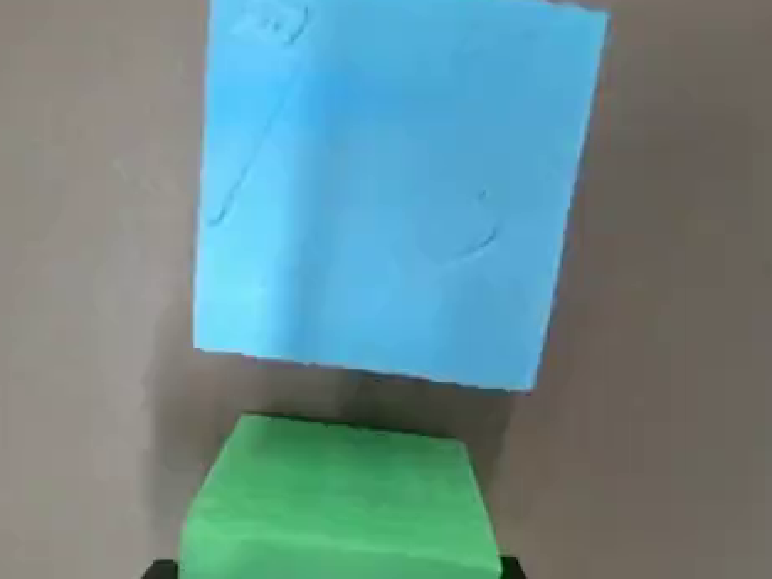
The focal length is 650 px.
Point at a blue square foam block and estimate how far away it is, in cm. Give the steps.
Location: (401, 192)
Edges: (201, 148), (570, 197)
Apparent size = √((570 − 201)² + (197 − 148)²) = 372 px
Real size ≈ 5.9 cm
Distance from the camera = focal length × real size / apparent size = 650 × 5.9 / 372 = 10.3 cm
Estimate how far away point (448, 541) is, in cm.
11.9
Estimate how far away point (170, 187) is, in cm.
15.7
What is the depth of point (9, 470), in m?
0.176
